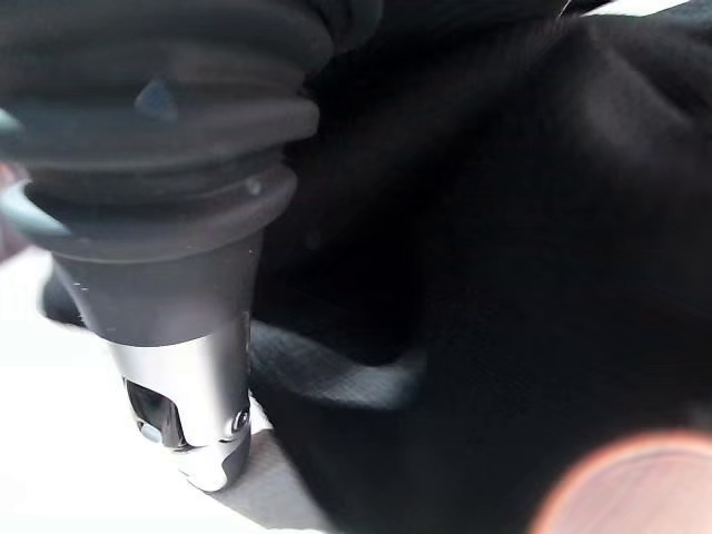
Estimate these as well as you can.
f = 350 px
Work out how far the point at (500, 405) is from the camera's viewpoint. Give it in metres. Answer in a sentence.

The estimated depth of the point at (500, 405) from the camera is 0.065 m.

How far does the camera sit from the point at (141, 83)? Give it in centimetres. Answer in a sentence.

From the lens, the point at (141, 83) is about 3.3 cm away.

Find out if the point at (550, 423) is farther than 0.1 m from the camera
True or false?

False

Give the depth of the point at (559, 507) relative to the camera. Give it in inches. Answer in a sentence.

The distance from the camera to the point at (559, 507) is 2.4 in.

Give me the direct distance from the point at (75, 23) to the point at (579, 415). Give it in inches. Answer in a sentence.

Measured point to point, the point at (75, 23) and the point at (579, 415) are 3.3 in apart.

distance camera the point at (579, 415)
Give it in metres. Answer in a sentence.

The range from the camera to the point at (579, 415) is 0.061 m.

